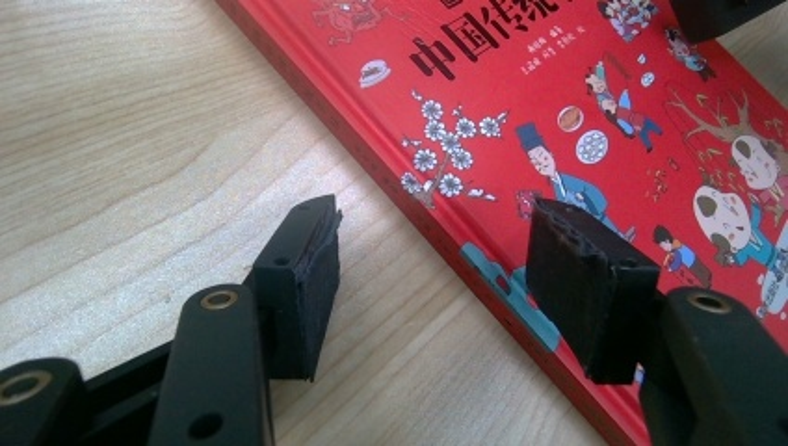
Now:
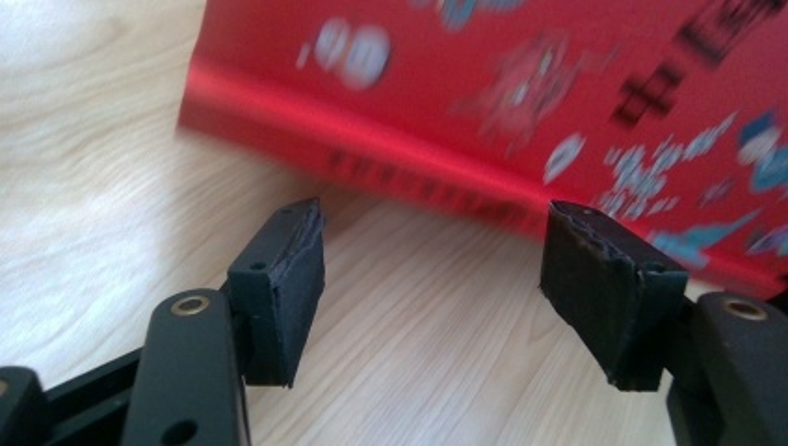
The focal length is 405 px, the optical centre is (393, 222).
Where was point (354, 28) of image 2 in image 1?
out of view
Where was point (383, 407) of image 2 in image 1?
hidden
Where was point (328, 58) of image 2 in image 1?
out of view
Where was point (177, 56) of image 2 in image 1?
out of view
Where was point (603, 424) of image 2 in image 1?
out of view
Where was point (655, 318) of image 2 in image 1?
on the gripper
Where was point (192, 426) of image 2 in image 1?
on the gripper
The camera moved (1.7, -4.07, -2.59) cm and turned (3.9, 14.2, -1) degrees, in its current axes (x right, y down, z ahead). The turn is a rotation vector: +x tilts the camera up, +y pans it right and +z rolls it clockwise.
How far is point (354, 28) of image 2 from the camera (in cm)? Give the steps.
Same point in image 1: out of view, so can't triangulate
Depth by eye ≈ 9.3 cm
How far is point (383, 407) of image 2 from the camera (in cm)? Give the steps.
Same point in image 1: hidden, so can't triangulate
Depth by eye ≈ 15.6 cm
